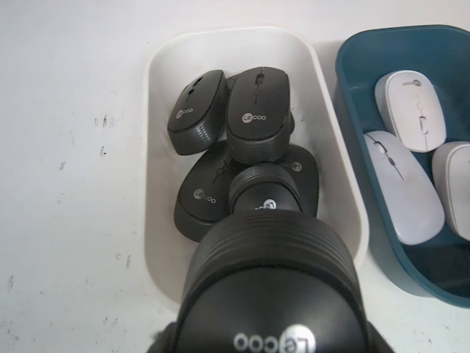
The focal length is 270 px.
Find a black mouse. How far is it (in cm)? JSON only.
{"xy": [197, 119], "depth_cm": 25.1}
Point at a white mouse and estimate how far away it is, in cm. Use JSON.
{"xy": [406, 97], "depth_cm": 28.6}
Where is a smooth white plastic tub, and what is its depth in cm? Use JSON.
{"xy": [232, 50], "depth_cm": 29.3}
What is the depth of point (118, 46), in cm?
35.4
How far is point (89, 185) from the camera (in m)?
0.273
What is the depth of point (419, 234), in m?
0.240
